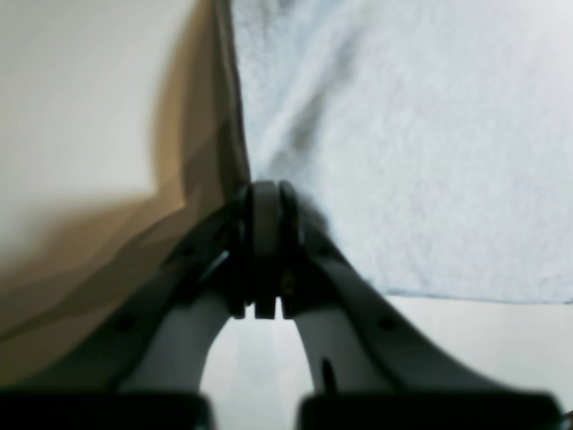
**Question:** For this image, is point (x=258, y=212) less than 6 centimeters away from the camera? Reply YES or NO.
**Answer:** NO

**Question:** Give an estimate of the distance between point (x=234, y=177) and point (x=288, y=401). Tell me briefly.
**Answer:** About 10.0 centimeters apart.

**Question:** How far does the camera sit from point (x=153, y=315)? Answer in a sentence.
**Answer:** It's about 6.3 centimeters away.

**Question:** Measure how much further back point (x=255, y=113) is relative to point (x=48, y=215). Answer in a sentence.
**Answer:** Point (x=255, y=113) sits 4.6 centimeters further back.

